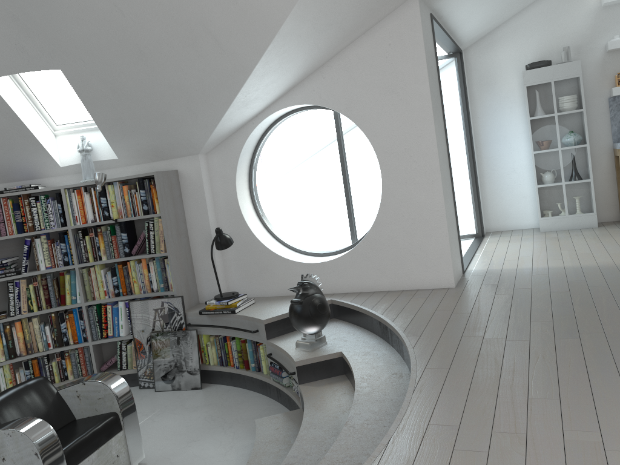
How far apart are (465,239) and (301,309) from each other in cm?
368

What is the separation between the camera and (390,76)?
4.53 m

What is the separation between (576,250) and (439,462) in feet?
13.1

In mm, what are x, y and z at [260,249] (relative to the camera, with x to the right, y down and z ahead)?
(-481, 319, 5234)

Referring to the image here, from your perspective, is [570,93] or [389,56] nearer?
[389,56]

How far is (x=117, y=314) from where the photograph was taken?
208 inches

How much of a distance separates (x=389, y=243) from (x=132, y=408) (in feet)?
7.99

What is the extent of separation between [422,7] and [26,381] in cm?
415

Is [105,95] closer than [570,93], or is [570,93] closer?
[105,95]

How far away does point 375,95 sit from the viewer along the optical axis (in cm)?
461

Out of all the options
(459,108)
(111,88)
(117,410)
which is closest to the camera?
(117,410)

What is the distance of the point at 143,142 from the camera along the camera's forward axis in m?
5.10

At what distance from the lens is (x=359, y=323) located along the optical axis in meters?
4.42

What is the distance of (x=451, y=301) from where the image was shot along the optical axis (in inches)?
163

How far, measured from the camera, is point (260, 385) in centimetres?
465

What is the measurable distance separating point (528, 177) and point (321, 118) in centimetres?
3036

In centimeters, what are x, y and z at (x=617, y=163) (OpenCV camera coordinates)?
(374, -64, 653)

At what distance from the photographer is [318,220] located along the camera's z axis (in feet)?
83.4

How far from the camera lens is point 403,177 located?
4.60 m

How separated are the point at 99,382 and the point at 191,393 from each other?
4.68 ft

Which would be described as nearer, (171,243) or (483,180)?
(171,243)

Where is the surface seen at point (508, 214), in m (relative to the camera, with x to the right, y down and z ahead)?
(2.66, -0.02, 7.17)

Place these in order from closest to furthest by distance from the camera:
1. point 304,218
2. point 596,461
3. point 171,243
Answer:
point 596,461, point 171,243, point 304,218
